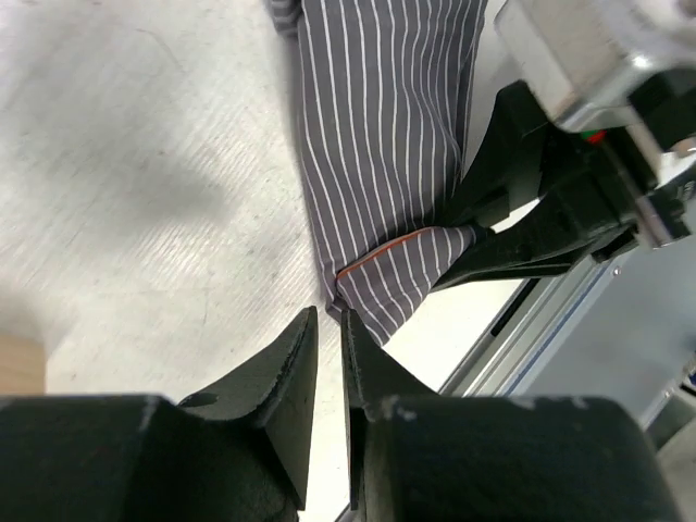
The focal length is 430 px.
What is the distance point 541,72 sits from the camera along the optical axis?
0.11 meters

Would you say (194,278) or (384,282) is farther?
(384,282)

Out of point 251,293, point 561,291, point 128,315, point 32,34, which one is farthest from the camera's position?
point 561,291

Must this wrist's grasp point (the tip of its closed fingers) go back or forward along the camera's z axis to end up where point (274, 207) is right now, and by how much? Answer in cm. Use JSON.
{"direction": "forward", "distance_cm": 5.2}

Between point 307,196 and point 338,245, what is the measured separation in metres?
0.03

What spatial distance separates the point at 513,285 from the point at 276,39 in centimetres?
25.4

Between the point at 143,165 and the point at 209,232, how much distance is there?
0.128 feet

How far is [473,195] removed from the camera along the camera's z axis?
0.20 m

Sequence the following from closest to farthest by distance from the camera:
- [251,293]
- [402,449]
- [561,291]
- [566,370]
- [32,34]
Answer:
[402,449]
[32,34]
[251,293]
[561,291]
[566,370]

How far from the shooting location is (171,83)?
15.9cm

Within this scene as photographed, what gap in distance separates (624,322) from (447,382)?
0.28 meters

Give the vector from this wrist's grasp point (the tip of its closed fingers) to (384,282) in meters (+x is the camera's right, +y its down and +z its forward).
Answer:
(0.025, -0.009, 0.068)

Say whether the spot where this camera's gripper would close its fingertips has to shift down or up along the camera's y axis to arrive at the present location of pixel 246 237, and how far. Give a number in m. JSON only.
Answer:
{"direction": "up", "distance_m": 0.030}

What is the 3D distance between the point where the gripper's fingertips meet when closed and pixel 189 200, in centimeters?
8.2

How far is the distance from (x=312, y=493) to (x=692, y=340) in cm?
67.5

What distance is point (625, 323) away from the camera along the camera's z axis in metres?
0.49

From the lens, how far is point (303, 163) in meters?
0.20

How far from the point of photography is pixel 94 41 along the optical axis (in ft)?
0.47

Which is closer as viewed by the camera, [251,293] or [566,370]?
[251,293]

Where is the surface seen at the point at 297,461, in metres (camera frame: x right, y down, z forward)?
(-0.011, 0.043, 0.094)

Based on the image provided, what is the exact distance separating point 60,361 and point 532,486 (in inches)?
8.02

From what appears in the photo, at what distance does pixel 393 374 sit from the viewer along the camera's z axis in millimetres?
87

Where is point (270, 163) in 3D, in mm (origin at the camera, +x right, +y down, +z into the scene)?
(-34, -46, 192)

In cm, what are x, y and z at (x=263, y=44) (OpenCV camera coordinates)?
(-3.3, -8.9, 17.0)

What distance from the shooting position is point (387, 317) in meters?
0.22

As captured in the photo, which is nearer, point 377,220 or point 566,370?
point 377,220

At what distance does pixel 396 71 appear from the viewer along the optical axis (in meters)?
0.20
